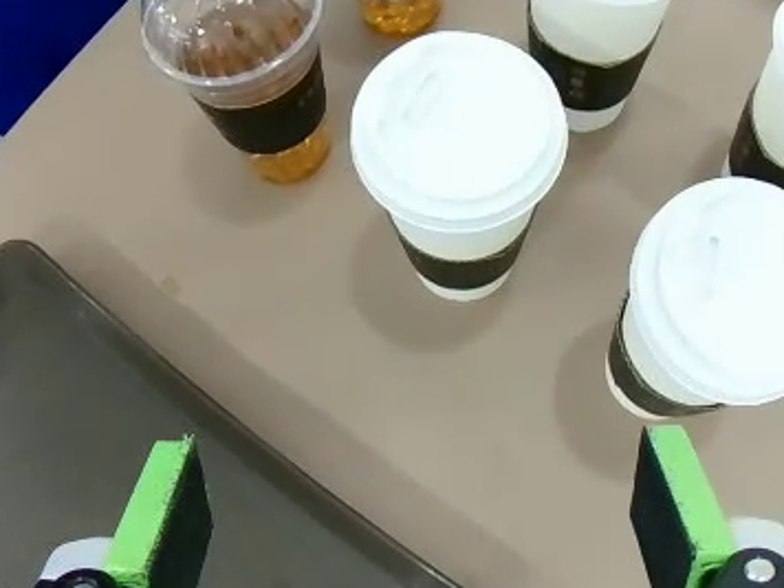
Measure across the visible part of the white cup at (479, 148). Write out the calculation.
Physical size ≈ 8.5 cm
Edge pixels: (382, 209), (558, 100)
Apparent size = √((558 − 382)² + (209 − 100)²) = 207 px
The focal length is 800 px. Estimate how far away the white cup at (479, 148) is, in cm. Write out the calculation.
Distance = focal length × physical size / apparent size = 800 × 8.5 / 207 = 32.9 cm
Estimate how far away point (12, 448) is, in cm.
45.1
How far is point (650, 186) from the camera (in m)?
0.477
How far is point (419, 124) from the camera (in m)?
0.320
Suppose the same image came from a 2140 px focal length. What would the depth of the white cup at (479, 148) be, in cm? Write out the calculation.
Distance = focal length × physical size / apparent size = 2140 × 8.5 / 207 = 87.9 cm
